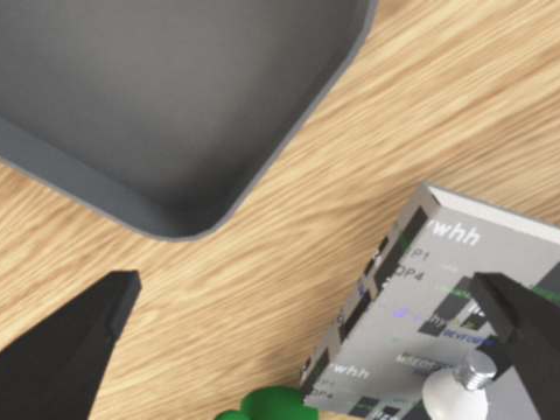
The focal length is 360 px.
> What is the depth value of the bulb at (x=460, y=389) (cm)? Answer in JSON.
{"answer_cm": 20.7}
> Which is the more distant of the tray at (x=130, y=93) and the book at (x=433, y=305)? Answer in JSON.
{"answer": "book"}
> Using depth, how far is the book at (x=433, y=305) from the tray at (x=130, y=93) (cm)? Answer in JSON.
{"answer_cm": 19.4}
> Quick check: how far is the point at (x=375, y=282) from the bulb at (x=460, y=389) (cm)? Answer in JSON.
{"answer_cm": 7.7}
